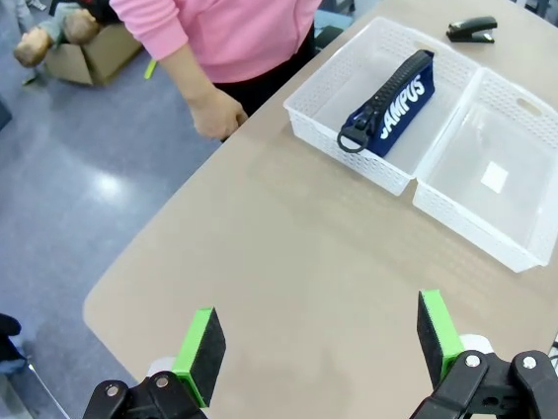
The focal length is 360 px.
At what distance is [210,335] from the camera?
131 mm

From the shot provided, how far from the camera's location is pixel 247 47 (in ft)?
2.066

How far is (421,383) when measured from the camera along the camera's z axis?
15.44 inches

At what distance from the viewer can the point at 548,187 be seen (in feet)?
1.572

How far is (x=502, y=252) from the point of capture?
16.60 inches

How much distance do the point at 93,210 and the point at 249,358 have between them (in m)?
1.468

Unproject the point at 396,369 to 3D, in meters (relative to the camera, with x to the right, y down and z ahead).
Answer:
(0.146, 0.201, 0.404)

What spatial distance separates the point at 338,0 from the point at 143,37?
2.003 m

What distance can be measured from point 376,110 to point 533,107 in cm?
34.5

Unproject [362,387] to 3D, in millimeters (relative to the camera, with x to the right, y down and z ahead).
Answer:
(102, 221, 399)

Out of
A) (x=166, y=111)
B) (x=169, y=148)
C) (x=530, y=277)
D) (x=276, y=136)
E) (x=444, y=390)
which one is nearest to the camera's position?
(x=444, y=390)

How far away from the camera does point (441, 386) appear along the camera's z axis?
7.8cm

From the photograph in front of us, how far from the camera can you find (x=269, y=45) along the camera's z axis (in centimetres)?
66.0

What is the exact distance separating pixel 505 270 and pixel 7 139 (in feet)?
8.828

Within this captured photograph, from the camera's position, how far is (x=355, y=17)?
79.78 inches

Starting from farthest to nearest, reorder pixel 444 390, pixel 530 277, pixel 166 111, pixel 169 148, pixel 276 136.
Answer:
pixel 166 111 > pixel 169 148 > pixel 276 136 > pixel 530 277 > pixel 444 390

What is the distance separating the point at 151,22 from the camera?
1.584 ft

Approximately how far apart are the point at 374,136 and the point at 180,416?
466 mm

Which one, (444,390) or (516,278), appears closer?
(444,390)

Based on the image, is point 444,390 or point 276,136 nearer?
point 444,390

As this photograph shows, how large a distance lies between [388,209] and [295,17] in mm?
436

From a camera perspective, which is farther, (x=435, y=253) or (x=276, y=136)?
(x=276, y=136)

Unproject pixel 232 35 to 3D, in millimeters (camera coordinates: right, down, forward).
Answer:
(-87, -318, 601)
